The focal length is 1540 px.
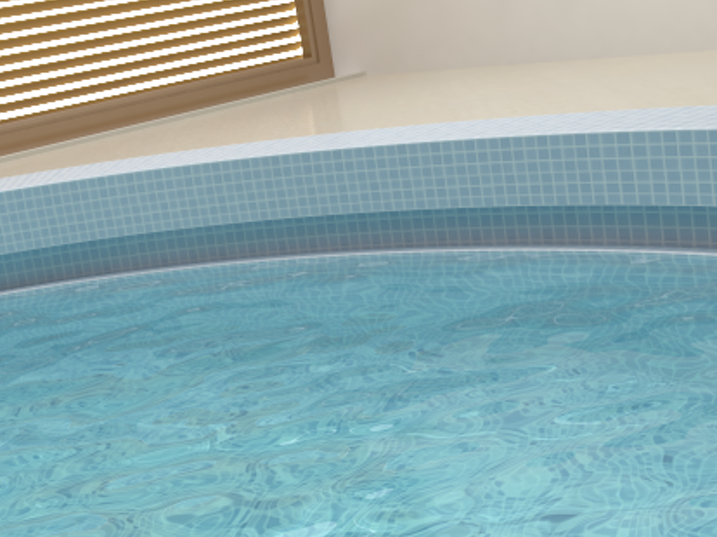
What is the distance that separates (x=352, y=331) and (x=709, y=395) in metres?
1.13

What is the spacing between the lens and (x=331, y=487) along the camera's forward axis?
270cm

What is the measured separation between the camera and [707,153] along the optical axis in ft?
12.9

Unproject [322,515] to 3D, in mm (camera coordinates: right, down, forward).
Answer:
(-60, 417, 2575)

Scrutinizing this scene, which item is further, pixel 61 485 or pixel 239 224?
pixel 239 224

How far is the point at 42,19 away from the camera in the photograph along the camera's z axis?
7.23 m

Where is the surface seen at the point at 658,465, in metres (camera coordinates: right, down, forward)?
(0.51, 0.33, 2.57)

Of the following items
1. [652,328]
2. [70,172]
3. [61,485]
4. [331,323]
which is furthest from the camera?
[70,172]

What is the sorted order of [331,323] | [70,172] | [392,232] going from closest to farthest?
[331,323], [392,232], [70,172]

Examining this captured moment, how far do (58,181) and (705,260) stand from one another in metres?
2.10

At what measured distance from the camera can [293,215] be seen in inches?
189

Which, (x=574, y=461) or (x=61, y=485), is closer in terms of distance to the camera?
(x=574, y=461)

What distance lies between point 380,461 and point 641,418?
0.49 metres

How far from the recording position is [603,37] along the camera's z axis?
23.0 ft

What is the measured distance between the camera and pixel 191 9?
25.8 feet

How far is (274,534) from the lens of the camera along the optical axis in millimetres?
2520

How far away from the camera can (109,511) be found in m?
2.75

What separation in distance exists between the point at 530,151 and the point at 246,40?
13.2 feet

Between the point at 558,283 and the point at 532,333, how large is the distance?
18.8 inches

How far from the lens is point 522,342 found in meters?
3.47

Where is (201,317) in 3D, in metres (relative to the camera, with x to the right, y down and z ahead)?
(-0.43, 0.14, 4.21)

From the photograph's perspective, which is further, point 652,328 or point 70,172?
point 70,172

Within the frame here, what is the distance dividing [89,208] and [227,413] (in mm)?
1839
